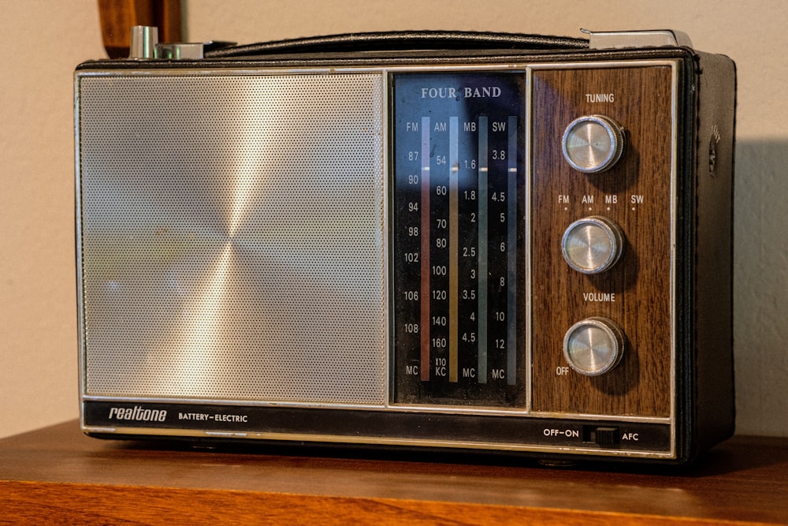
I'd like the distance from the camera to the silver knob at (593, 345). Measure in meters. around 0.598 meters
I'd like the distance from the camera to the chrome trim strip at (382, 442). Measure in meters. around 0.626 meters
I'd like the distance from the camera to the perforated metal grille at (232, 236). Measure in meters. around 0.645 meters
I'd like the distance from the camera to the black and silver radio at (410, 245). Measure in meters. around 0.627 meters
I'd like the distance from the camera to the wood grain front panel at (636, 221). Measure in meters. around 0.596 meters
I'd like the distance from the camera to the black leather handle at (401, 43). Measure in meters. around 0.657 meters
